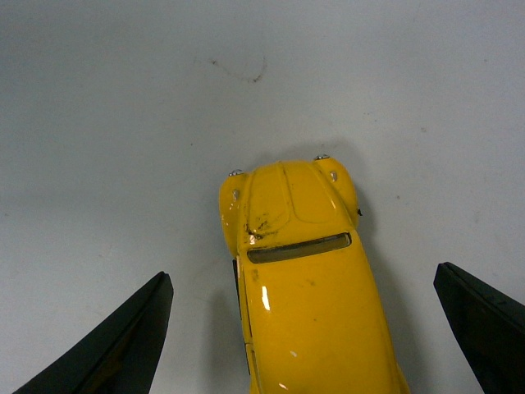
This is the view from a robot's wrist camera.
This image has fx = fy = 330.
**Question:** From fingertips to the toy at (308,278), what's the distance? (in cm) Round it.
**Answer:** Approximately 1 cm.

